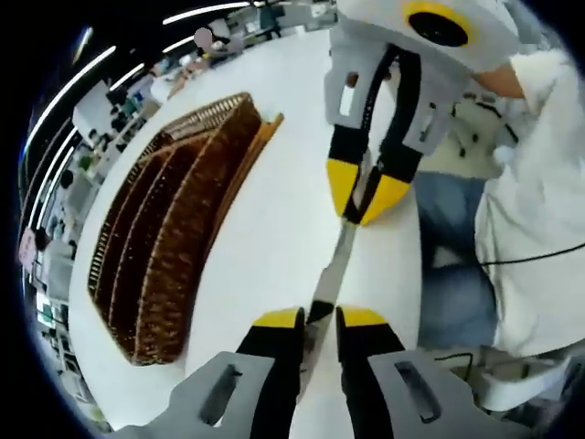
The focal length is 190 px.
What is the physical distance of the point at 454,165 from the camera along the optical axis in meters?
0.96

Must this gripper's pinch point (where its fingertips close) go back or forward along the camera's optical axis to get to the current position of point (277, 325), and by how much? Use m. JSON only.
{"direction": "back", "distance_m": 0.041}

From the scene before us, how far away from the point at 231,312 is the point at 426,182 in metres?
0.46

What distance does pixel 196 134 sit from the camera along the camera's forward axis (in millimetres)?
284

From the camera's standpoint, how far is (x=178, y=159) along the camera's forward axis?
0.20 m

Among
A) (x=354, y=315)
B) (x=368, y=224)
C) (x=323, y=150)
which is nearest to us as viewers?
(x=354, y=315)

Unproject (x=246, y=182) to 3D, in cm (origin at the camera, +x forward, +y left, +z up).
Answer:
(19.6, 6.9, 4.6)

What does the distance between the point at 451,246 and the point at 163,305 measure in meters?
0.50

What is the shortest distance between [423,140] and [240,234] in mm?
161

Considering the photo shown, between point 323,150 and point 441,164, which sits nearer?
point 323,150

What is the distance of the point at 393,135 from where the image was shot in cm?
9.9

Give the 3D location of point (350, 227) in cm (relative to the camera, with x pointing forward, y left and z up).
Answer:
(14.8, -3.1, -0.2)

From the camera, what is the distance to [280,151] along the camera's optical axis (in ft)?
0.68

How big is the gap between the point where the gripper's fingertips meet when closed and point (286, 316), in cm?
3.4

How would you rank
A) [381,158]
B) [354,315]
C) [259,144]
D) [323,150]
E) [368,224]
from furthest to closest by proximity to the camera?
[259,144]
[323,150]
[368,224]
[381,158]
[354,315]

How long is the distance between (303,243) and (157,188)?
193 millimetres

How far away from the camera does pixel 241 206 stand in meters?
0.18

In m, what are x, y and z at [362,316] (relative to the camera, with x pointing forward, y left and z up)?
(0.089, -0.026, -0.047)

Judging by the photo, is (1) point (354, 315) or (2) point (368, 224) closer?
(1) point (354, 315)

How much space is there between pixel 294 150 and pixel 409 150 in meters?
0.13

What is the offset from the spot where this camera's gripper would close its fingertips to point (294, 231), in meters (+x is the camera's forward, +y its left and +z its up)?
(0.032, 0.010, 0.045)

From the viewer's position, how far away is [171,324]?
12.1 cm

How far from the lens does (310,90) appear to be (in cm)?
27.8

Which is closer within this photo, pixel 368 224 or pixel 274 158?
pixel 368 224

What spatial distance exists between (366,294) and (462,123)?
184.8 cm

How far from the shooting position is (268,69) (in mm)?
427

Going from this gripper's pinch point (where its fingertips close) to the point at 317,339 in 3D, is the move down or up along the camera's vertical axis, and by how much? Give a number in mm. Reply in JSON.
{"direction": "down", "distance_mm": 27}
